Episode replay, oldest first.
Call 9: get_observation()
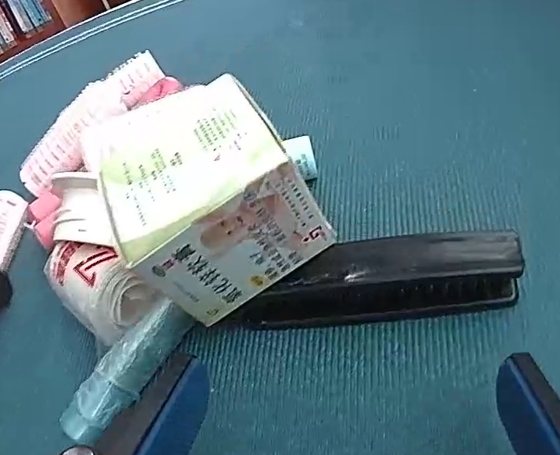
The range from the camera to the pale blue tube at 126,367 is 15.8 cm.
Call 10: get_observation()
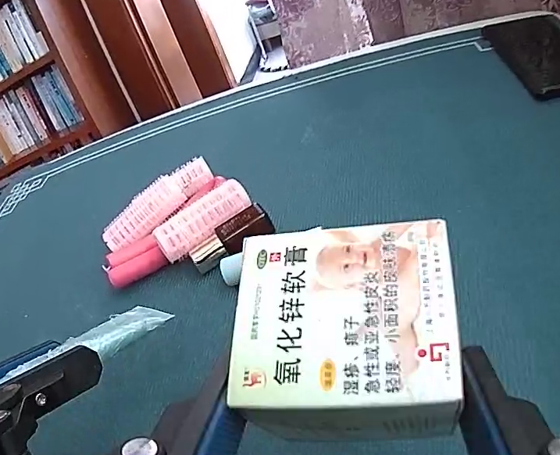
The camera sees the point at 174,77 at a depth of 157.7 cm.
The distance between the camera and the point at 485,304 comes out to 22.5 cm.
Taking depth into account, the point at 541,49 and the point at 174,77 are 138.2 cm apart.
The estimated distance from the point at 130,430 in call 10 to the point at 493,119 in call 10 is 33.3 cm.
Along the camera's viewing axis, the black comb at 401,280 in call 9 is 14.1 cm out.
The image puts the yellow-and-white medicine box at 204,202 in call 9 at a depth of 11.7 cm.
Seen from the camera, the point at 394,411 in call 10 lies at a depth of 8.9 cm.
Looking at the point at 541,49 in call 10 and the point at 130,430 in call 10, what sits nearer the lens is the point at 130,430 in call 10.
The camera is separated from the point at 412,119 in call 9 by 20.9 cm.
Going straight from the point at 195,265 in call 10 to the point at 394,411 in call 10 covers 26.3 cm.
